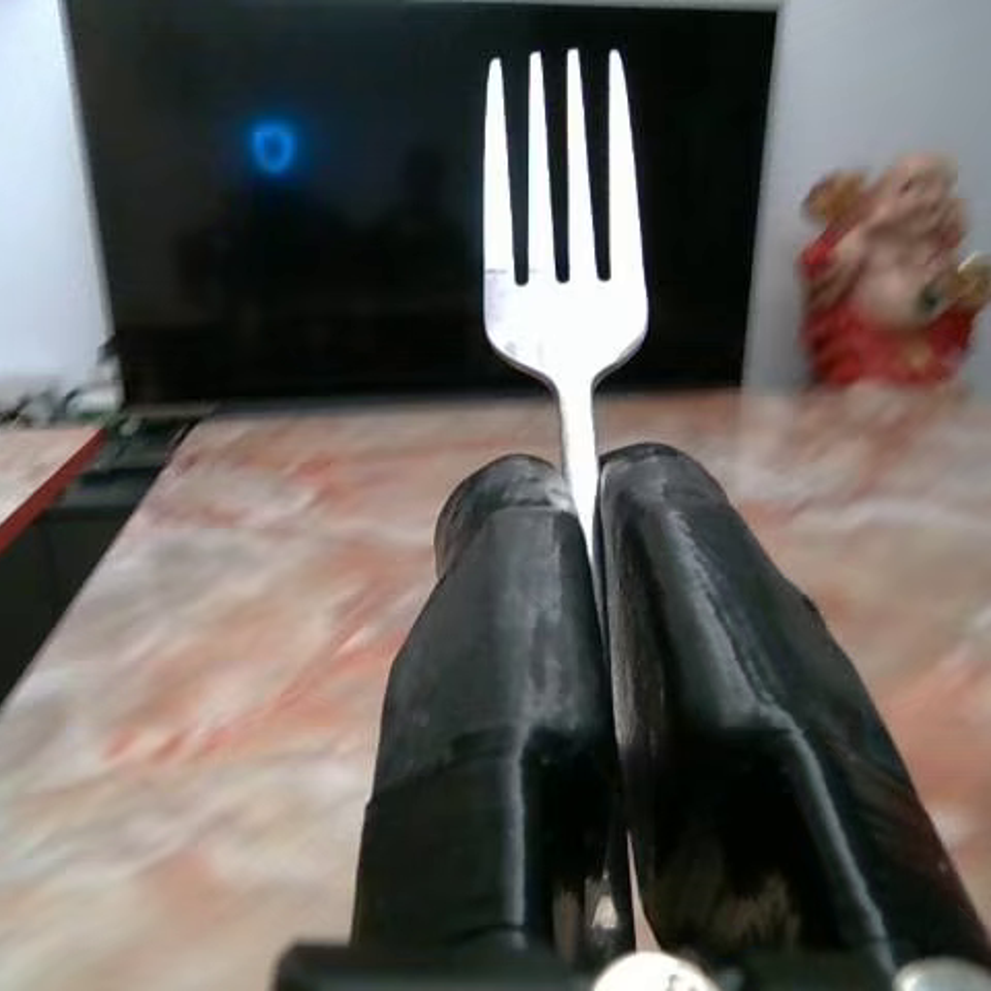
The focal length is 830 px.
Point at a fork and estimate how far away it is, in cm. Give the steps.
Position in the image: (570, 331)
Endpoints: (486, 313), (647, 313)
Size in pixels = 647 − 486 = 161 px
Real size ≈ 2.3 cm
Distance = focal length × real size ÷ size in pixels = 830 × 2.3 ÷ 161 = 11.9 cm
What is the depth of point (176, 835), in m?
0.317
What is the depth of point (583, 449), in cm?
10.4
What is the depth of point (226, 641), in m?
0.456
